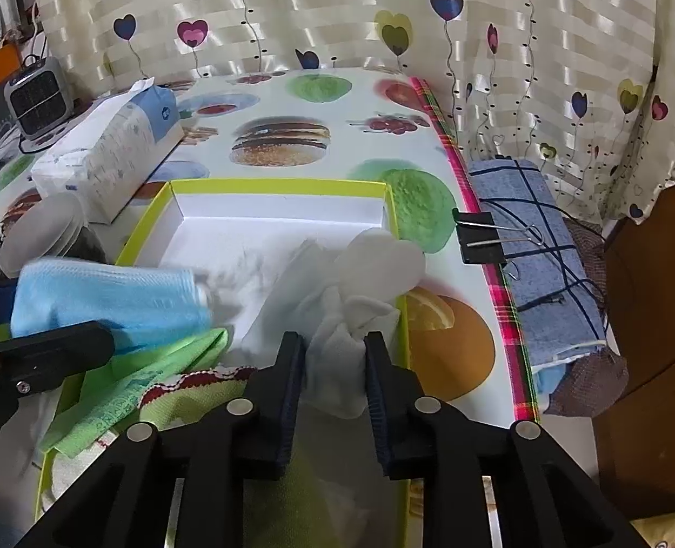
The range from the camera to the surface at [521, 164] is 0.523 meters.
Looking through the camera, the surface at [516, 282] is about 0.425 meters away.
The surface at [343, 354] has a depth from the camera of 0.109 meters.
